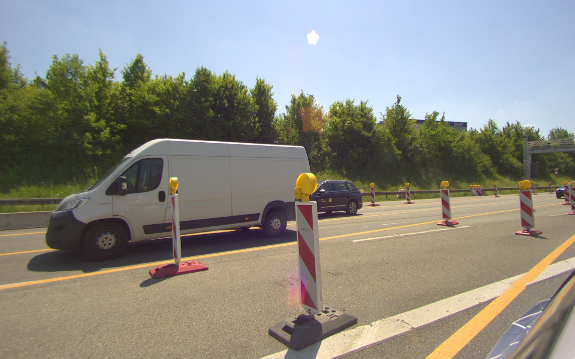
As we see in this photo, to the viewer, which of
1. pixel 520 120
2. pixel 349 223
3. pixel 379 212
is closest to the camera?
pixel 349 223

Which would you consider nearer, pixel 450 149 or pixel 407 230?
pixel 407 230

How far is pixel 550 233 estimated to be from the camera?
8426 millimetres

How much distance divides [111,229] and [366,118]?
35.7m

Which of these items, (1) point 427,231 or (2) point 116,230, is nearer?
(2) point 116,230

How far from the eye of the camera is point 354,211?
559 inches

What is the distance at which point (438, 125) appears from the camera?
41833 millimetres

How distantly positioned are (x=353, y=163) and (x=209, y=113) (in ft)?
58.8

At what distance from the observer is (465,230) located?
29.2 ft

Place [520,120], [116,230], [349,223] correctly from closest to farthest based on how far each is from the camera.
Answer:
[116,230] → [349,223] → [520,120]

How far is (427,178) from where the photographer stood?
38.2 m

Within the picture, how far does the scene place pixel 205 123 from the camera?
85.0 ft

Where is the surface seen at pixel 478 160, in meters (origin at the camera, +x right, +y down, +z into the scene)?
(31.73, -2.49, 48.36)

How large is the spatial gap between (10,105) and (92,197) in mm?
21847

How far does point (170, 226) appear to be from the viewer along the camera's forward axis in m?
6.40

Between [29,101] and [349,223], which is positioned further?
[29,101]

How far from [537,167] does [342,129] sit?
3724 centimetres

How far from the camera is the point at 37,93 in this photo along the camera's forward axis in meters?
24.9

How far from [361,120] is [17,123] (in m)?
32.9

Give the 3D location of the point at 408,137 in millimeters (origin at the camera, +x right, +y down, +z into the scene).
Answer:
(16430, -4926, 39223)

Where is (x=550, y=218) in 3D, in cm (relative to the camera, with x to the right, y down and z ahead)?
(1070, 163, 1193)

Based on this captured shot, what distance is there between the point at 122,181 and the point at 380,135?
33.2 metres

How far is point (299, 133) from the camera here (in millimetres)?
34220
